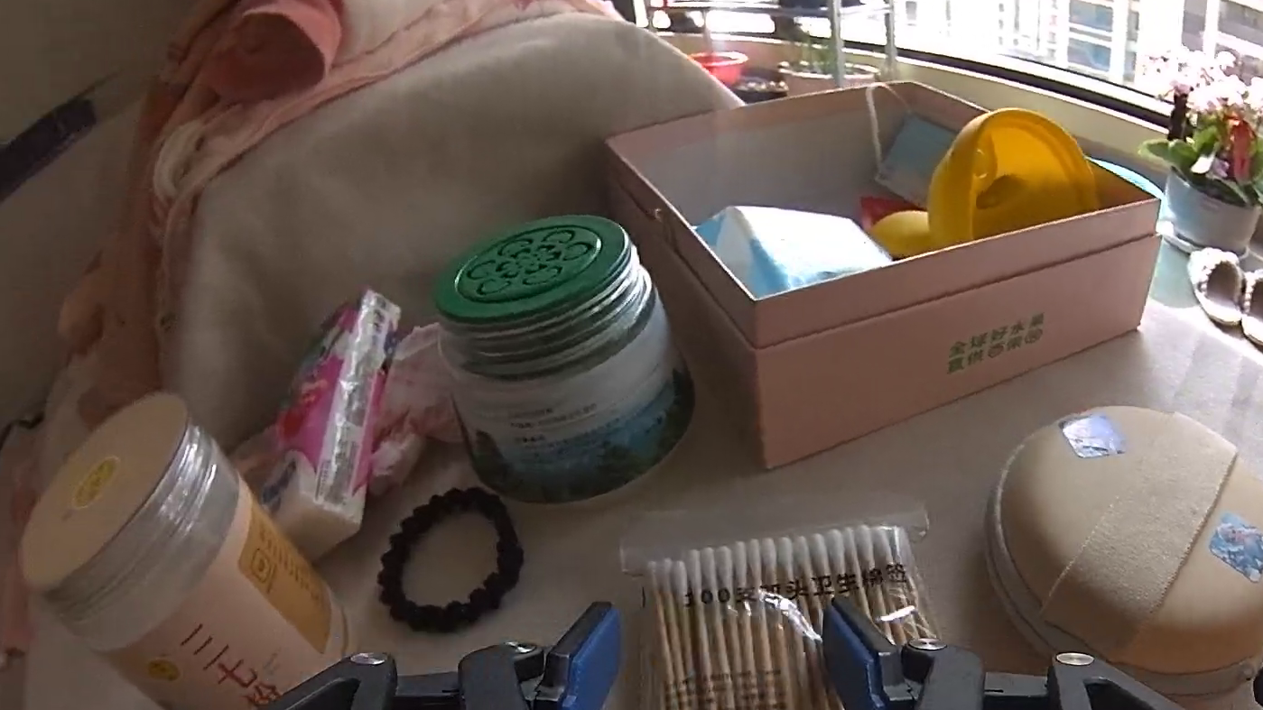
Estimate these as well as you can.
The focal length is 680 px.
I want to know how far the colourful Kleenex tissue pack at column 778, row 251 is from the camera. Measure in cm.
24.1 centimeters.
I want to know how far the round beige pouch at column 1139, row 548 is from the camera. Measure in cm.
14.5 centimeters.
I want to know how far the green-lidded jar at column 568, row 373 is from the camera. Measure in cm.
18.5 centimeters.
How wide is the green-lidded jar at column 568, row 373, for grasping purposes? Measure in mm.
69 millimeters.
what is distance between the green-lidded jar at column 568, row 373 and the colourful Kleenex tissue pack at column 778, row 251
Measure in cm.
10.0 centimeters.
